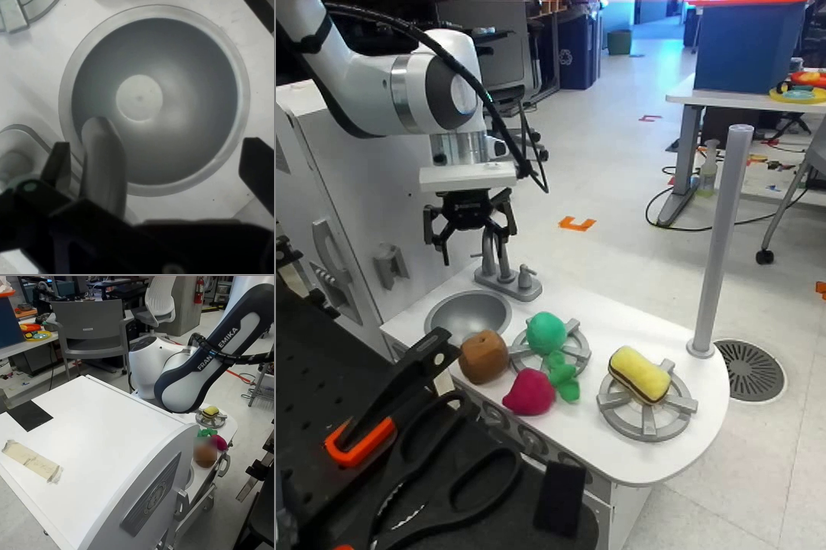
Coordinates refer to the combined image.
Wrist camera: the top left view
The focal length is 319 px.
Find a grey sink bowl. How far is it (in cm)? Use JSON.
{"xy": [153, 11], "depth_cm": 27.2}
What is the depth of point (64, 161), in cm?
13.5
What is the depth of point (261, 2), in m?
0.702
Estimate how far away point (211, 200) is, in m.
0.298
